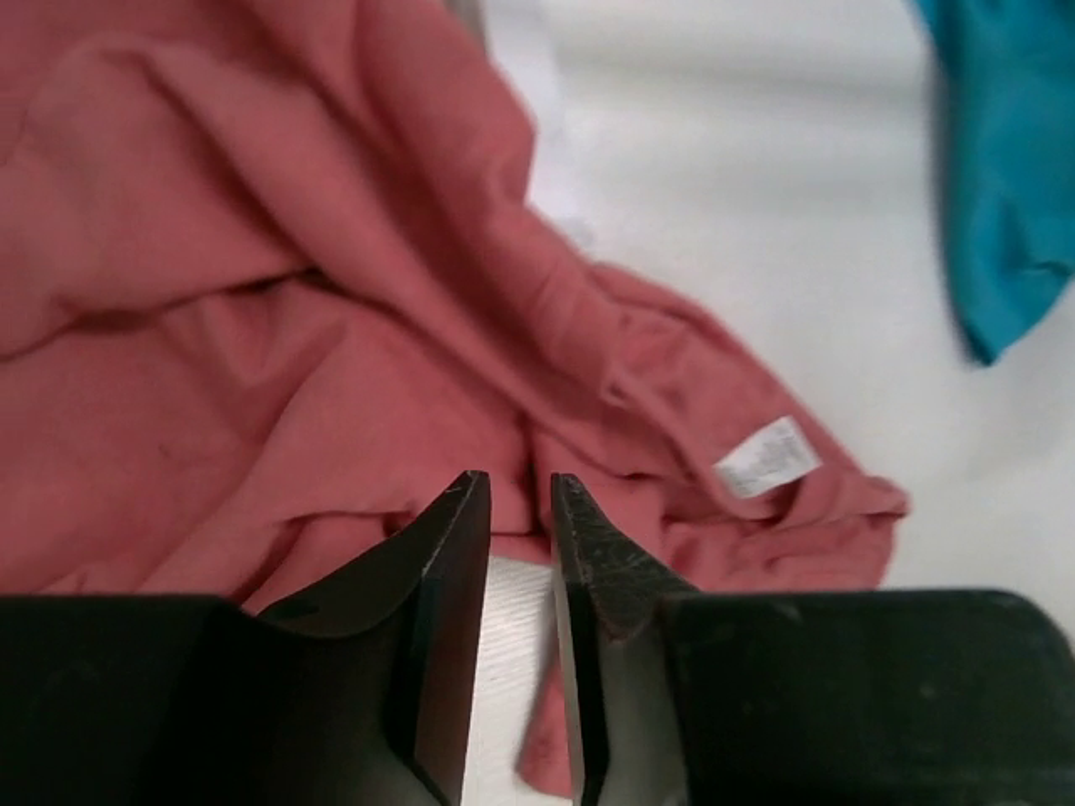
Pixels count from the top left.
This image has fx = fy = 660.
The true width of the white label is 1.3 inches.
